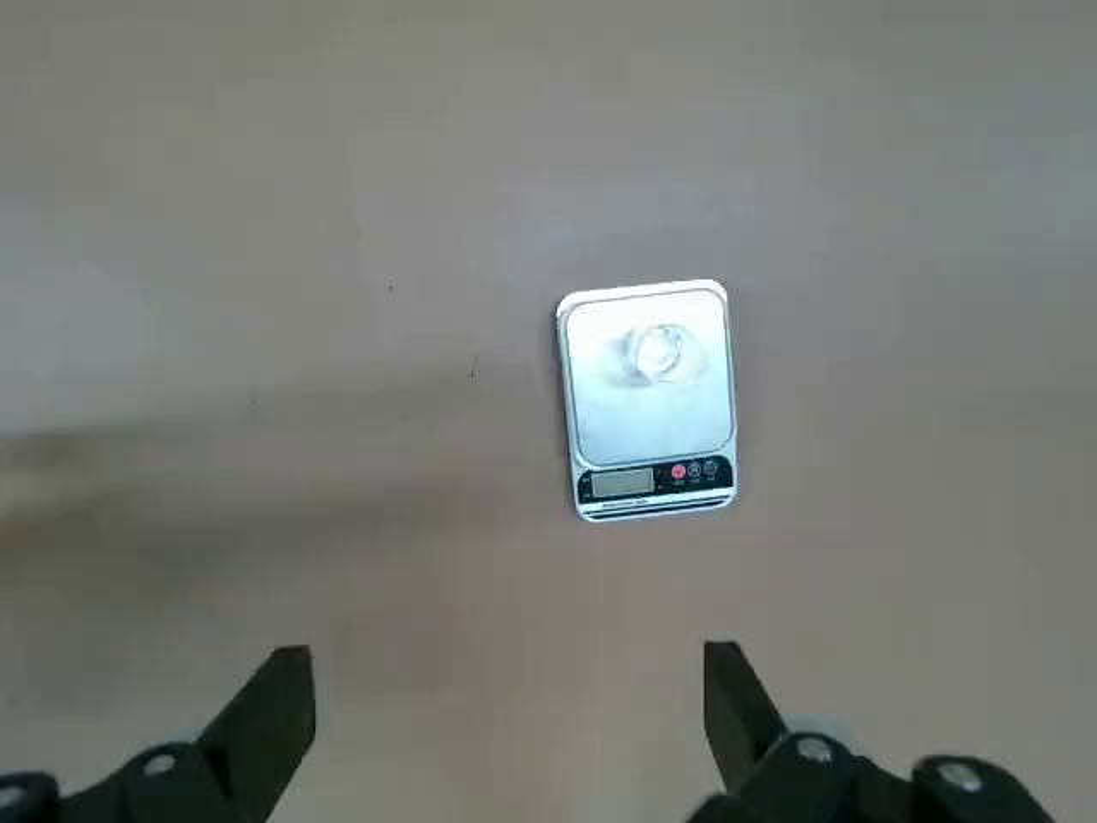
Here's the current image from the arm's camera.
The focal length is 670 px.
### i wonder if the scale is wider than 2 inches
yes

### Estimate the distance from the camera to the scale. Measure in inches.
21.8

